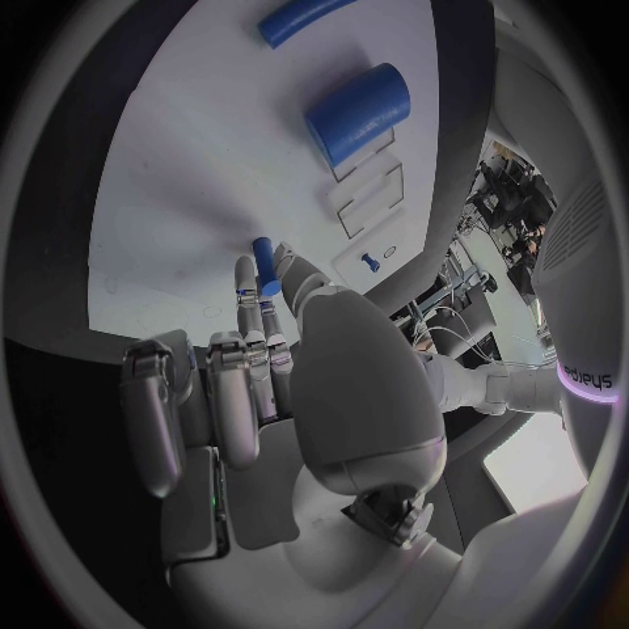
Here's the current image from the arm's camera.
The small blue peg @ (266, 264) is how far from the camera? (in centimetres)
It's about 12.7 centimetres away.

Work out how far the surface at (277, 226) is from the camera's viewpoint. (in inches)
About 5.4 inches from the camera.

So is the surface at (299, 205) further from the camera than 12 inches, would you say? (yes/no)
no

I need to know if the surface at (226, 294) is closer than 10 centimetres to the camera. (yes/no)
no

